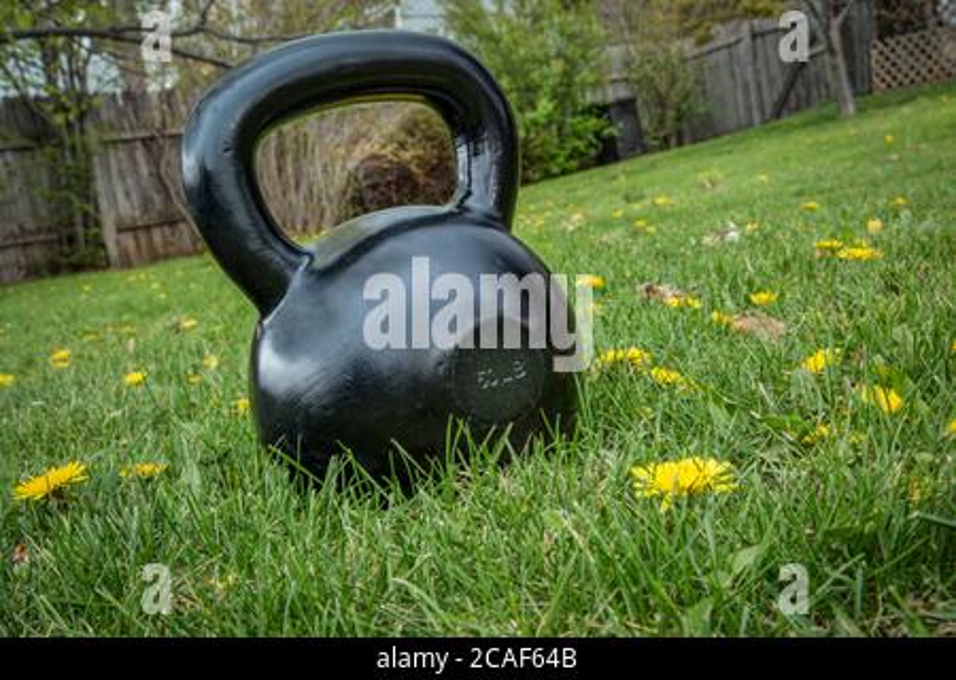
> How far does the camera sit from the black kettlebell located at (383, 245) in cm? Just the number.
76.9
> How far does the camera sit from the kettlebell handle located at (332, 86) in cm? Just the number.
77.9
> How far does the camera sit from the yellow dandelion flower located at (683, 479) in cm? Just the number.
67.3
